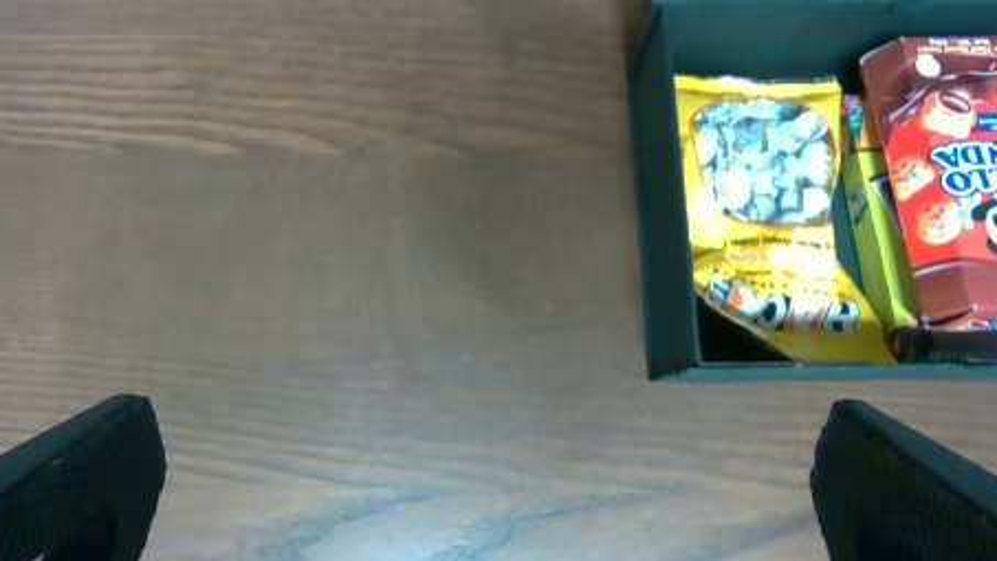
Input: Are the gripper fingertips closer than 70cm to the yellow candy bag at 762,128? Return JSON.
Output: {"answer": true}
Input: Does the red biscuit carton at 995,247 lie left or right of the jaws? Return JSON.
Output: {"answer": "right"}
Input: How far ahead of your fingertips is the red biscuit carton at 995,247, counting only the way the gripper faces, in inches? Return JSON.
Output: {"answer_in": 7.8}
